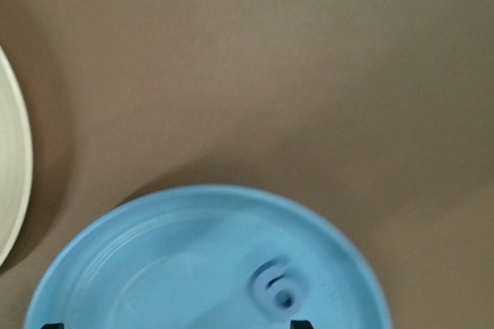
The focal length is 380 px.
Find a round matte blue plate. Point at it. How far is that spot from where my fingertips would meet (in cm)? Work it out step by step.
Where the fingertips would meet: pixel (178, 328), depth ≈ 16.4 cm
Round matte blue plate: pixel (182, 238), depth ≈ 21.2 cm
Ahead = object depth - fingertip depth = 21.2 - 16.4 = 4.8 cm
Right of the fingertips ≈ -0.1 cm
Down from the fingertips ≈ -3.3 cm
Distance = √(ahead² + right² + down²) = √(4.8² + (-0.1)² + (-3.3)²) = 5.8 cm
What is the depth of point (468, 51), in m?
0.201
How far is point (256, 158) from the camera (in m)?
0.209
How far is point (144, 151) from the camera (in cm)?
20.7
